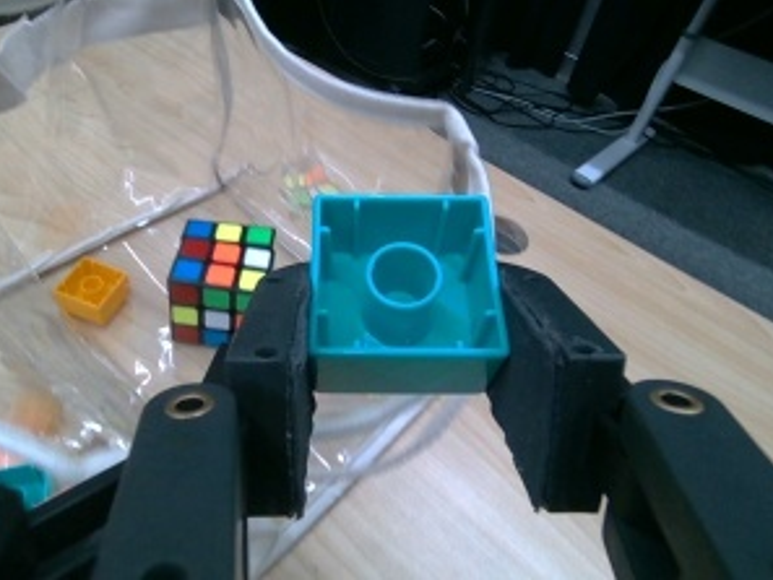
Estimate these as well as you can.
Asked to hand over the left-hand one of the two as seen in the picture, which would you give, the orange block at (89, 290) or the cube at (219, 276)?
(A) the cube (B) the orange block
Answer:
B
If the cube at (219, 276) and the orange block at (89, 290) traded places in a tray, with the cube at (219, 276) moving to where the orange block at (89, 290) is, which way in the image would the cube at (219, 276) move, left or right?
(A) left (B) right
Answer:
A
